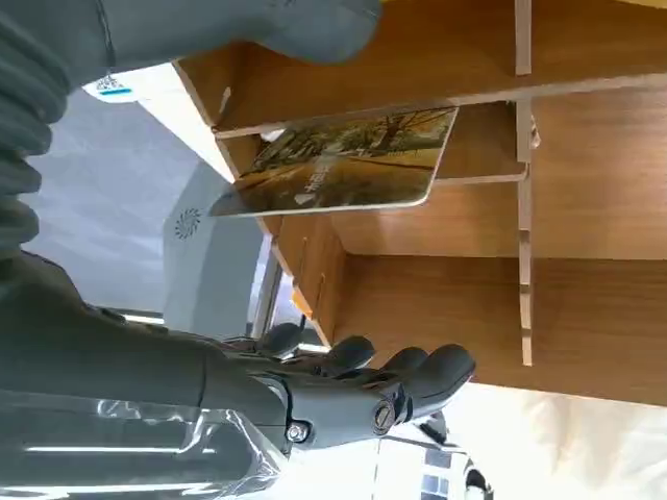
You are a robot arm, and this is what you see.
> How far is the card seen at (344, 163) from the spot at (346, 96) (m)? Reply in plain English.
About 0.031 m.
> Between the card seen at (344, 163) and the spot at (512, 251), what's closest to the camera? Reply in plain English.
The card seen at (344, 163) is nearer the lens.
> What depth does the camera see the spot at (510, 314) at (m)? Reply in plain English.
About 0.212 m.
